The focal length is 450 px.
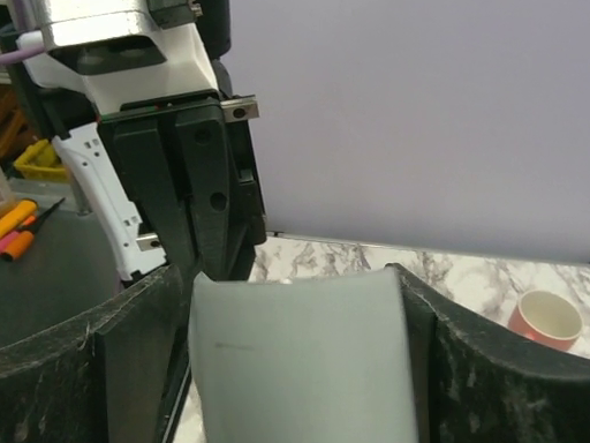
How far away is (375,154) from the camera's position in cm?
76.6

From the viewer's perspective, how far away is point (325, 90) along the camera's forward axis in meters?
0.704

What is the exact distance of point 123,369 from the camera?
0.120 metres

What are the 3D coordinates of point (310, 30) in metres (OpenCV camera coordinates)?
(0.023, -0.276, 0.647)

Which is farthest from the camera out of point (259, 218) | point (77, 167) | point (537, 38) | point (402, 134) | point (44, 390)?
point (402, 134)

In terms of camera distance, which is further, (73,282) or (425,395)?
(73,282)

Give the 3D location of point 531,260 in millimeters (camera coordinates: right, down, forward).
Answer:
(434, 71, 823)

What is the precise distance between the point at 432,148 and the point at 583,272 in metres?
0.361

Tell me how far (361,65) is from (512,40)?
21.3 centimetres

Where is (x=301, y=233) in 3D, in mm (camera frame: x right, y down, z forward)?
(13, 24, 900)

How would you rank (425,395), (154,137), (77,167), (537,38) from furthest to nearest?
(537,38)
(77,167)
(154,137)
(425,395)

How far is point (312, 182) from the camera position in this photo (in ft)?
2.685

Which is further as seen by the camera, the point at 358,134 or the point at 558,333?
the point at 358,134

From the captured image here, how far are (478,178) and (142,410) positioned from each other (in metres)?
0.750

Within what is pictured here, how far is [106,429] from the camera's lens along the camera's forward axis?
0.353 feet

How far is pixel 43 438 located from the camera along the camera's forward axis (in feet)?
0.267

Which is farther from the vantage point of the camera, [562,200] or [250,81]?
[562,200]

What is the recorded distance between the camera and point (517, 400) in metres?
0.074

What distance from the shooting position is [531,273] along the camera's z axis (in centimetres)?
79.4

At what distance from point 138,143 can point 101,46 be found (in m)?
0.045

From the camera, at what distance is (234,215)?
252 millimetres

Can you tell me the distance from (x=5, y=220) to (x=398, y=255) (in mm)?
724

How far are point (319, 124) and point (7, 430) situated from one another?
0.703 metres
